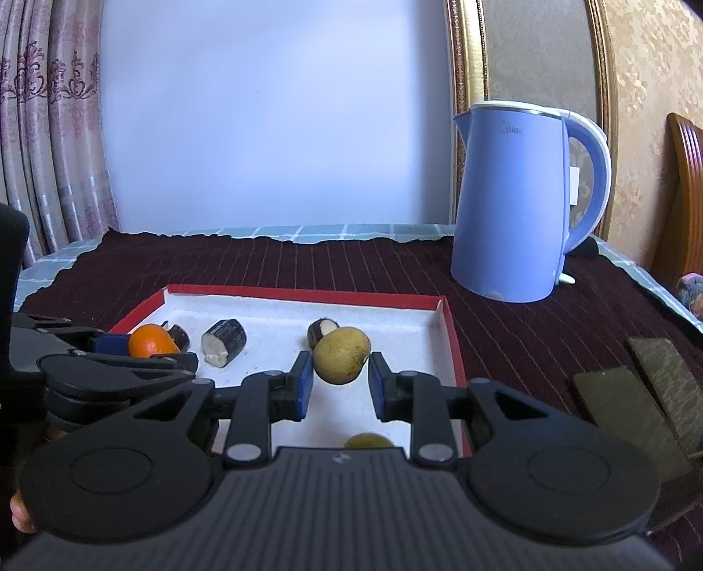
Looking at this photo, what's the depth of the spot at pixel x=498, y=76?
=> about 21.3 inches
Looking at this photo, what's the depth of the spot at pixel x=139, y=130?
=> about 34.9 inches
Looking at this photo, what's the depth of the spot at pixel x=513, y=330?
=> about 11.8 inches
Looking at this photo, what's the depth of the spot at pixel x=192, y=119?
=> about 32.9 inches
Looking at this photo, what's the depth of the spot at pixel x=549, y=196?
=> about 12.1 inches
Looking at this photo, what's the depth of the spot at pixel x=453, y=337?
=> about 9.9 inches
